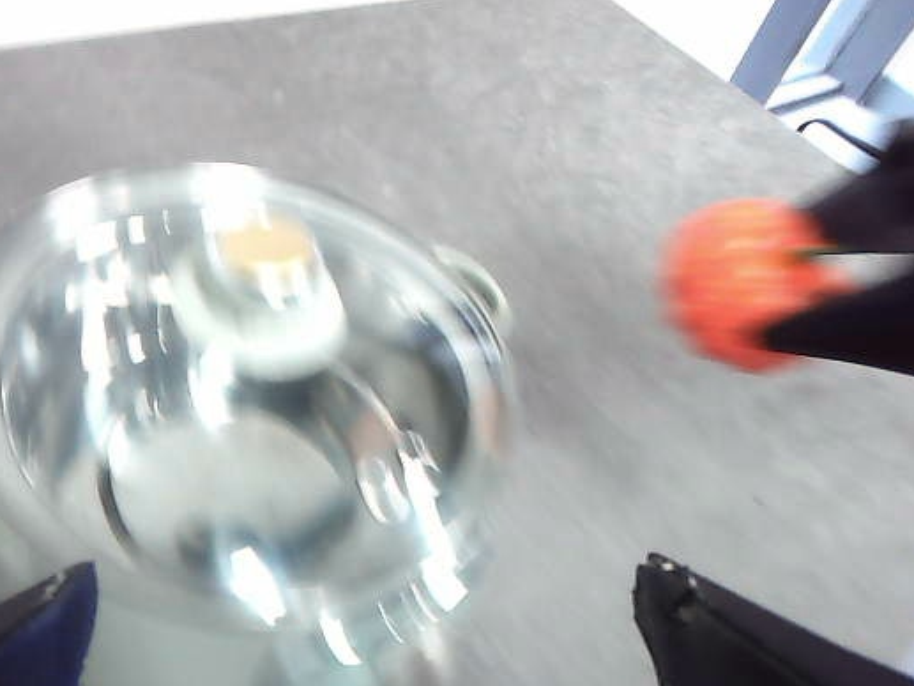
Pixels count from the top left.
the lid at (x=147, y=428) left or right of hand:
left
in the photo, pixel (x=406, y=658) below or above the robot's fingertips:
below
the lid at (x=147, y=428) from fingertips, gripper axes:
left: 126 mm; down: 91 mm; forward: 309 mm
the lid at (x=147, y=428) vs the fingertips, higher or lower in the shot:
higher
